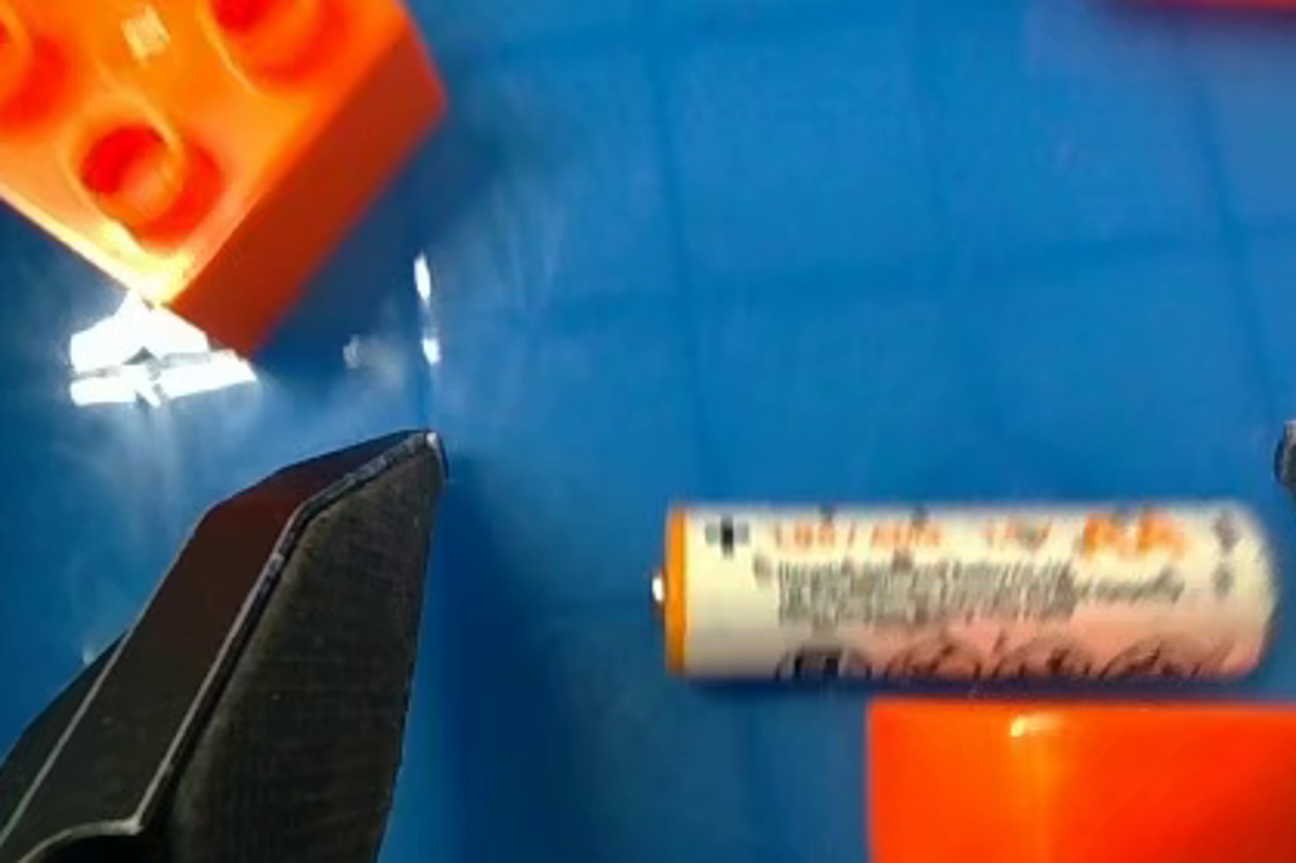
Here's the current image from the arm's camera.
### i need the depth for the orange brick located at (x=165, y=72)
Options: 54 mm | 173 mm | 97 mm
97 mm

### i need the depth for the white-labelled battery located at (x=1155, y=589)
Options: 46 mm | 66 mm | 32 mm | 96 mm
96 mm

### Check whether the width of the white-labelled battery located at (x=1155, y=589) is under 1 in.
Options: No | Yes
Yes

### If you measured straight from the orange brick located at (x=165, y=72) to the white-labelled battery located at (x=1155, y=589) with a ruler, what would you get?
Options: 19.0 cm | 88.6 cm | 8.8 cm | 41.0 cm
8.8 cm

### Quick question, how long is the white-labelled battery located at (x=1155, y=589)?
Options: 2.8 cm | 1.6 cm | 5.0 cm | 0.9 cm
5.0 cm

